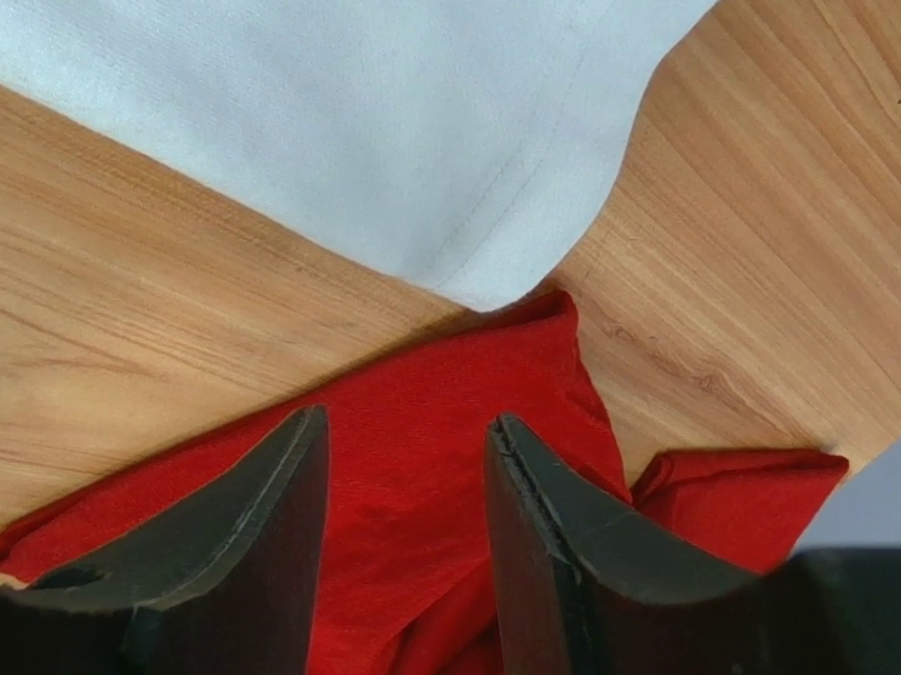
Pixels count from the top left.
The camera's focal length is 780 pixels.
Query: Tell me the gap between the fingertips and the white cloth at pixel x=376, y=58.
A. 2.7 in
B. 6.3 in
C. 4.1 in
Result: A
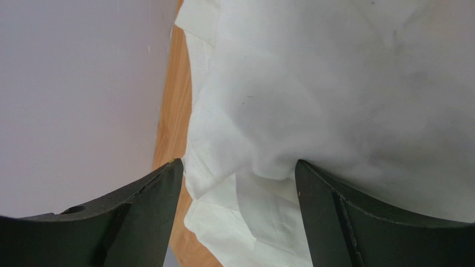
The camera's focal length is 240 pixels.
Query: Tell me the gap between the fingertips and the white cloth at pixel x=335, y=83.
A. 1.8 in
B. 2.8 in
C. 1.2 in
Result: B
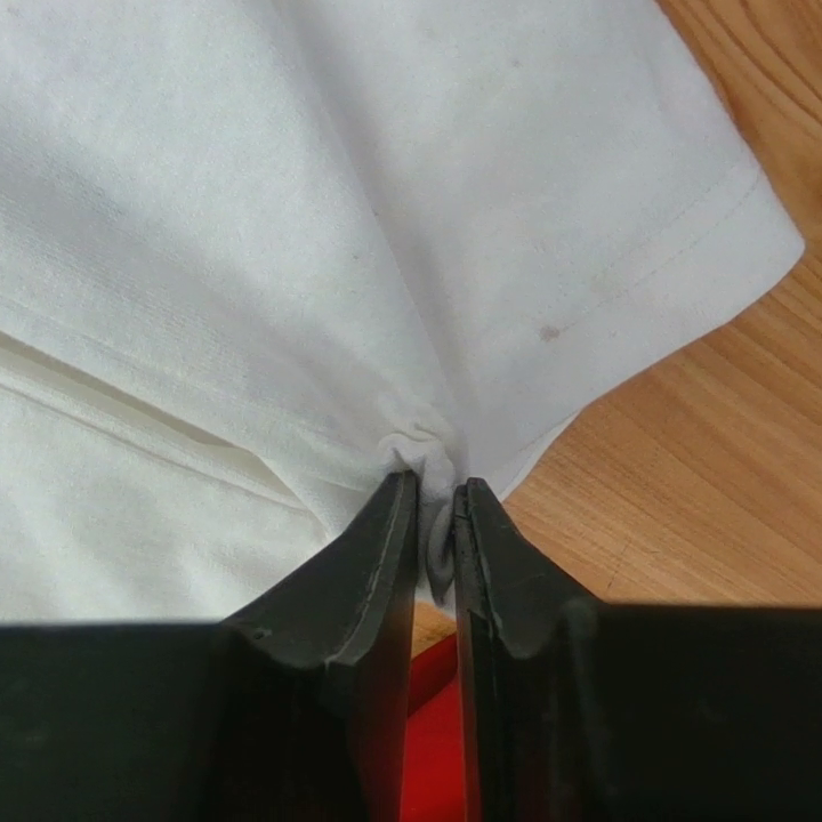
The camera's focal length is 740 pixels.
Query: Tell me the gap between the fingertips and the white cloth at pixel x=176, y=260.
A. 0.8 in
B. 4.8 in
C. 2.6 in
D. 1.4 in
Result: C
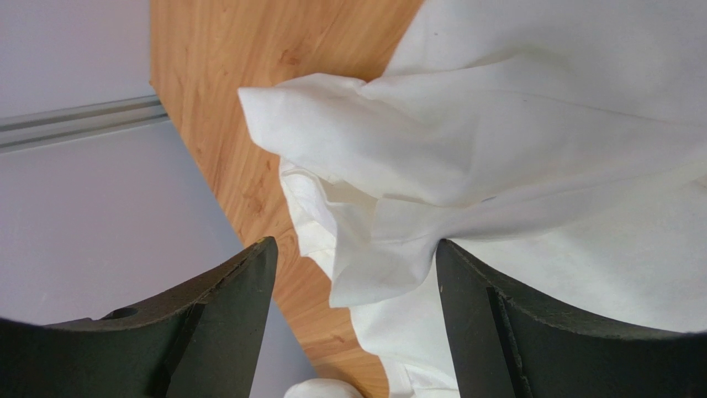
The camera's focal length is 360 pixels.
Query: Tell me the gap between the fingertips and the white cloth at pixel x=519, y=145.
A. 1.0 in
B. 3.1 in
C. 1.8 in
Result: B
